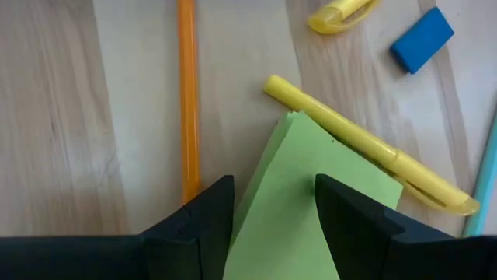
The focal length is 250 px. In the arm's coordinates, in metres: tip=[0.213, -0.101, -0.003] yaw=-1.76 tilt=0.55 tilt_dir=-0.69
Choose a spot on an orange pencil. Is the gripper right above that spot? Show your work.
Orange pencil: at (186, 92)
Where the gripper would land: (274, 186)
Offset right in the picture ≈ -0.037 m
Offset up in the picture ≈ 0.041 m
Picture right, in the arm's axes = (cos(yaw), sin(yaw)) = (cos(-1.76), sin(-1.76)) = (-0.188, -0.982)
Picture up, in the arm's axes = (-sin(yaw), cos(yaw)) = (0.982, -0.188)
Move = offset right * picture right + offset up * picture up = -0.037 * (-0.188, -0.982) + 0.041 * (0.982, -0.188) = (0.047, 0.029) m
Target = tip + move = (0.213, -0.101) + (0.047, 0.029) = (0.260, -0.072) m
Distance to move = sqrt(0.047^2 + 0.029^2) = 0.055 m
Lined up (within 0.02 m)? 0.055 >= 0.02, so no
